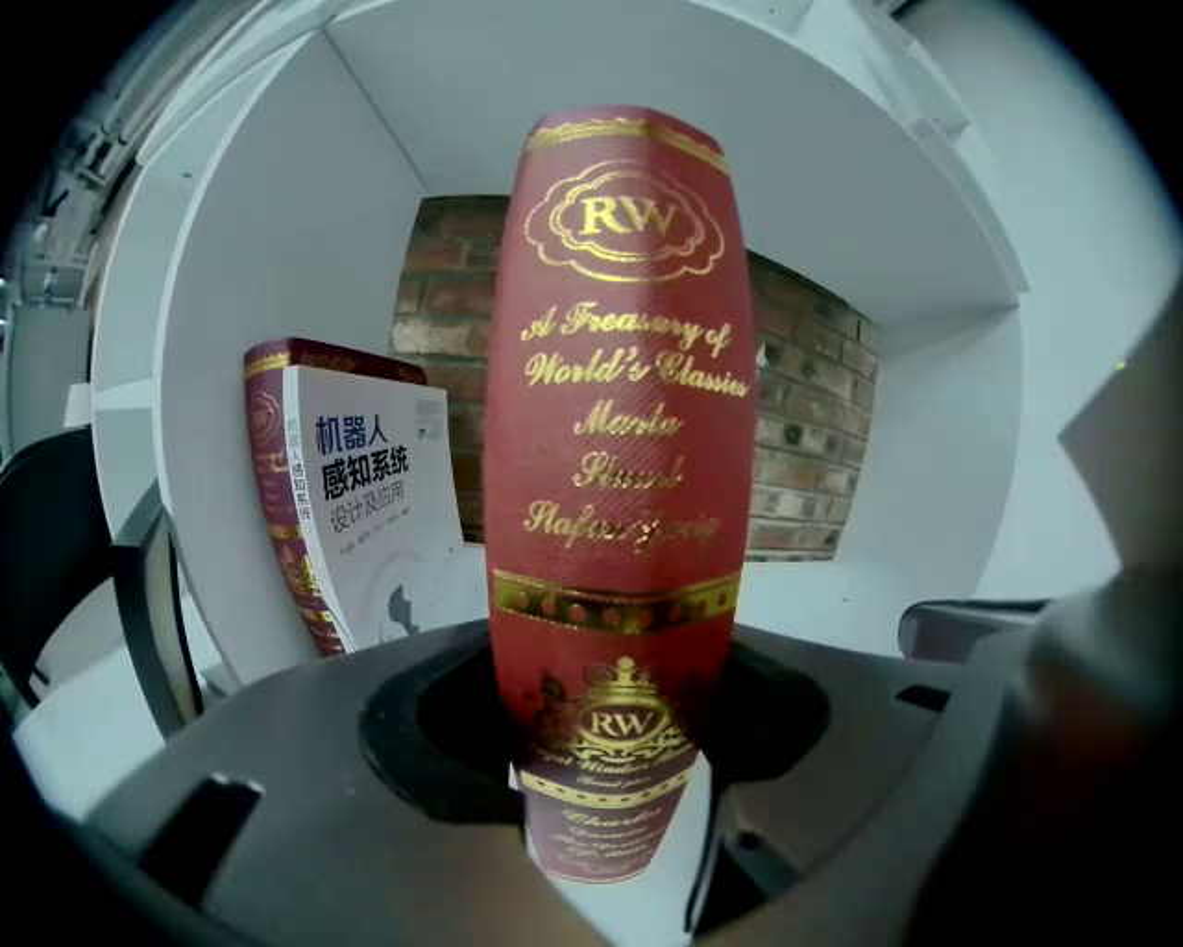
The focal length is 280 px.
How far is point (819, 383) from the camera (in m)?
0.396
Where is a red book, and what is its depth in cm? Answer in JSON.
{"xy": [627, 465], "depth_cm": 5.0}
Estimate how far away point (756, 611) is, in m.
0.336
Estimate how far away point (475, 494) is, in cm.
38.4
